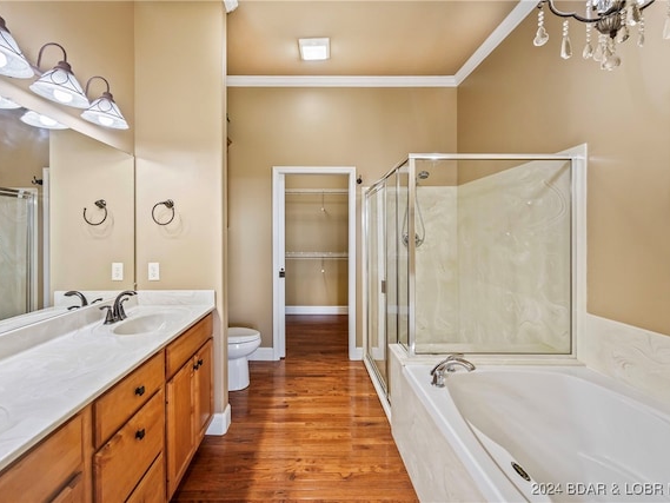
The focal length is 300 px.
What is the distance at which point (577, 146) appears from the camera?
1.70m

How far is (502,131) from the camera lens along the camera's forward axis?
96.0 inches

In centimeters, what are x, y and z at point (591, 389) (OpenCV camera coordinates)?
(117, 63, 144)

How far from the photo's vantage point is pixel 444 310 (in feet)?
8.53

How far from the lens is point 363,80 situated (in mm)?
3077

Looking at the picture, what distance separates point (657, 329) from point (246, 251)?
2.87 meters

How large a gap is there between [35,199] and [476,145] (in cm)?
314

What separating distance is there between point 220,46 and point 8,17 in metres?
1.05

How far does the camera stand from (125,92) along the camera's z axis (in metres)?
1.85

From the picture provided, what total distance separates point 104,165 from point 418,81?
9.47 feet

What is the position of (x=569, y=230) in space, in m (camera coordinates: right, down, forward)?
(1.29, -0.12, 1.74)

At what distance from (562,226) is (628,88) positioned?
0.69 m

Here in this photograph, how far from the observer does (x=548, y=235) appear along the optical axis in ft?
6.16

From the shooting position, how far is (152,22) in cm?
193

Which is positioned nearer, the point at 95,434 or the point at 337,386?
the point at 95,434

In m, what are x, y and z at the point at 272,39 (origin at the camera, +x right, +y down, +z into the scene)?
(-0.51, -1.71, 2.43)

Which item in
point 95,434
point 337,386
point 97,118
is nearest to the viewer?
point 95,434

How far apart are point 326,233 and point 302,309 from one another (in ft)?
4.35

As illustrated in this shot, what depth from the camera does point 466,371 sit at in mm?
1591

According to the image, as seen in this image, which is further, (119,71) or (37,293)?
(119,71)

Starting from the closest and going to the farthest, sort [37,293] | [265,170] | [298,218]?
[37,293] < [265,170] < [298,218]

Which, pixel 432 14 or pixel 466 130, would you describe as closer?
pixel 432 14

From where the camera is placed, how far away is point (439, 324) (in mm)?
2438
